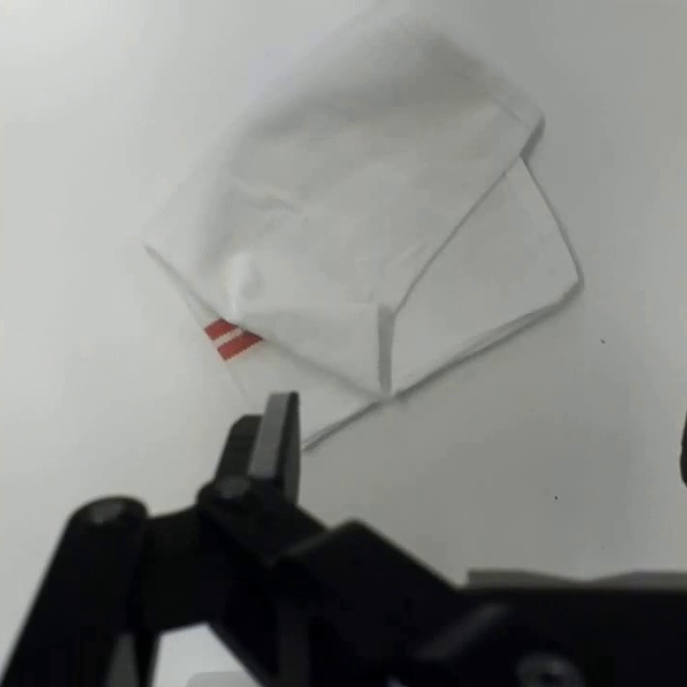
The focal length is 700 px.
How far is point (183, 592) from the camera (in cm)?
11.0
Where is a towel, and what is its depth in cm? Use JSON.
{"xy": [352, 235], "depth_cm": 41.2}
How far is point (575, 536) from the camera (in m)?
0.45
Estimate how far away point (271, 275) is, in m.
0.42
